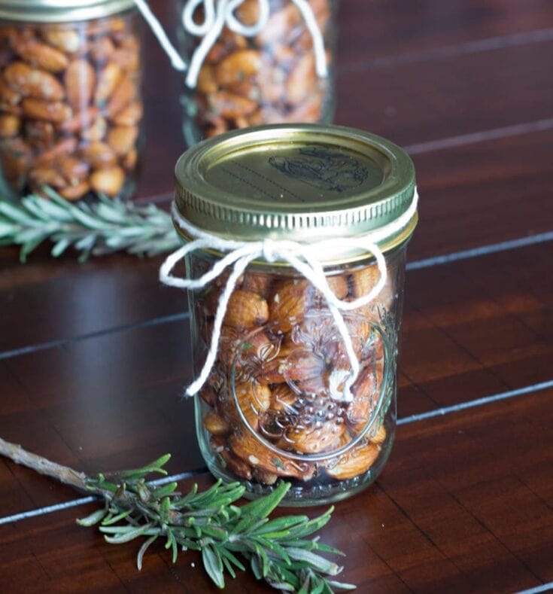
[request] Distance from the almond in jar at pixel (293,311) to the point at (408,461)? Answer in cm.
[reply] 7.7 cm.
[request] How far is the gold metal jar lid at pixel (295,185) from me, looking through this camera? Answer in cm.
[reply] 53.5 cm.
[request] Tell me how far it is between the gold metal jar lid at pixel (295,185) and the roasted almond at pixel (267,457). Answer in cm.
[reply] 8.0 cm.
